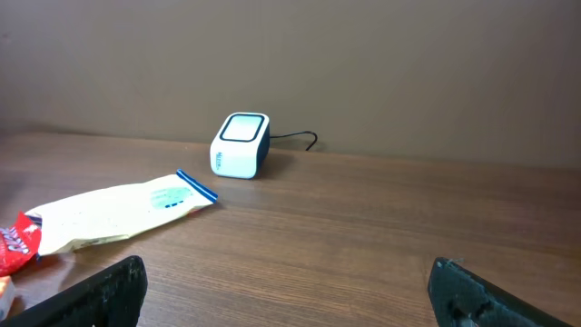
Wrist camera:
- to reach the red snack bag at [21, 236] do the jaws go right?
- No.
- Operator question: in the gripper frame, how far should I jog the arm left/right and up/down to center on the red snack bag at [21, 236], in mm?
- Left by 332mm, down by 163mm.
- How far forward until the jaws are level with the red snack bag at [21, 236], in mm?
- 217mm.
